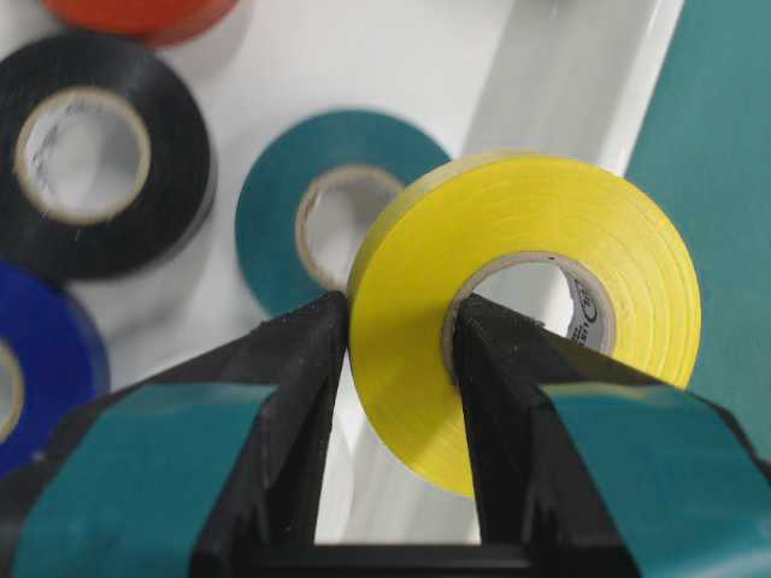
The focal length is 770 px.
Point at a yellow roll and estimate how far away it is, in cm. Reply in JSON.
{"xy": [488, 207], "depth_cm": 13.2}
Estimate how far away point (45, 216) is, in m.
0.217
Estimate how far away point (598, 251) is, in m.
0.135
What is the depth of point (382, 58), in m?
0.247
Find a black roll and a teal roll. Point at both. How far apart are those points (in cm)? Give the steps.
Black roll: at (57, 247), depth ≈ 21.7 cm
Teal roll: at (330, 141), depth ≈ 22.9 cm
Offset in the image plane ≈ 8.3 cm
Depth offset = 22.9 - 21.7 = 1.2 cm
Straight-line distance = sqrt(offset in the image plane^2 + depth offset^2) = sqrt(8.3^2 + 1.2^2) = 8.4 cm
